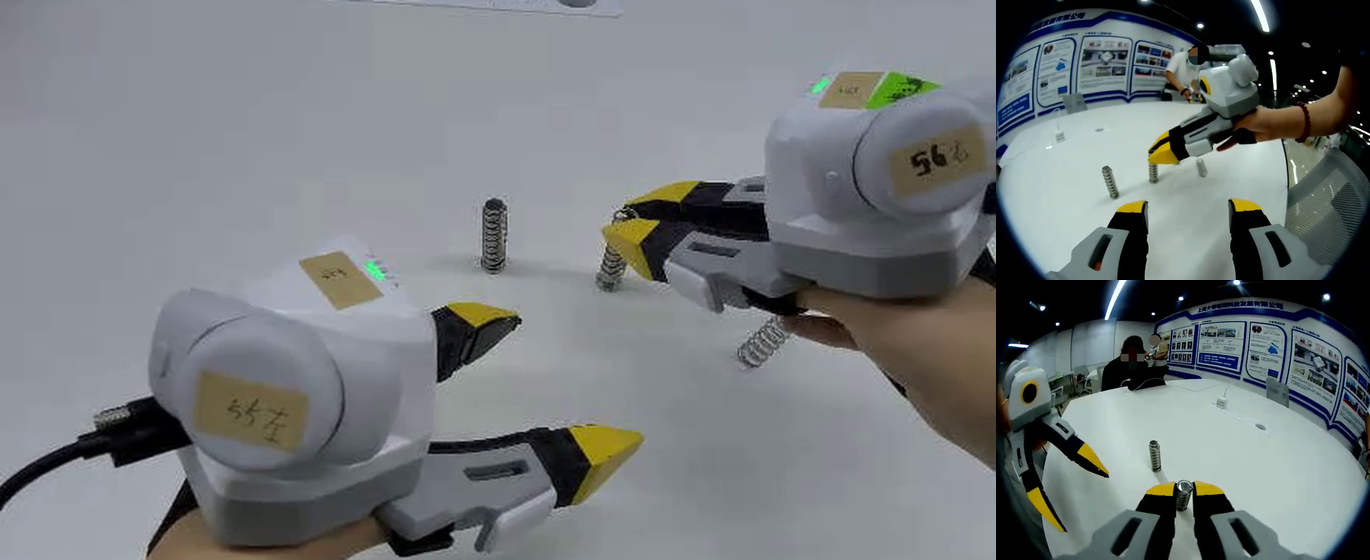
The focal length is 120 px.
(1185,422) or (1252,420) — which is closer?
(1185,422)

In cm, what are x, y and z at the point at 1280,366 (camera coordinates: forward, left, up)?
(134.4, -150.8, 85.0)

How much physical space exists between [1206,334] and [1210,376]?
1.032 meters

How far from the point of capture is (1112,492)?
0.139 metres

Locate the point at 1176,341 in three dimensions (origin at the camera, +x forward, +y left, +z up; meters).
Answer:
(3.068, 0.181, 2.303)

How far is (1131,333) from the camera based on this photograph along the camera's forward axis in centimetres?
345.8

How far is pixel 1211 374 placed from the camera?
256.0 cm

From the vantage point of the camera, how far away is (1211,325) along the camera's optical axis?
206.3cm

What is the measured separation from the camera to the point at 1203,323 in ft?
7.150

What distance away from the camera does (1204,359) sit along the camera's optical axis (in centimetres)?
256.2

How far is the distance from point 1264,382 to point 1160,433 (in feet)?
6.854

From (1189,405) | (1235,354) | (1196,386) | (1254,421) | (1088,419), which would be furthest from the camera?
(1235,354)

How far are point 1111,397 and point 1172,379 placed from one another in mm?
3535

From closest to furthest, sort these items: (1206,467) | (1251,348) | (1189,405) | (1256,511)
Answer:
(1256,511) → (1206,467) → (1189,405) → (1251,348)

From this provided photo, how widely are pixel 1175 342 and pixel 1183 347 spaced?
448 mm

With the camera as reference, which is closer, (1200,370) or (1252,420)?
(1252,420)

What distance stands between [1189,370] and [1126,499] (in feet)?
10.684

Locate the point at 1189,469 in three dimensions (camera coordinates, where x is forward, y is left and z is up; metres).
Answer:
(0.199, -0.012, -0.085)

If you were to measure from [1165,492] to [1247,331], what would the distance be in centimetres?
248.1

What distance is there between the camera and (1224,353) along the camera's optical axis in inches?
83.57

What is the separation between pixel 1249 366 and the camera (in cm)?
180.9

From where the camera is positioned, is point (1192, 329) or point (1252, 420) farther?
point (1192, 329)

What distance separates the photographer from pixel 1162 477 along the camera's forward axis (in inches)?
7.04
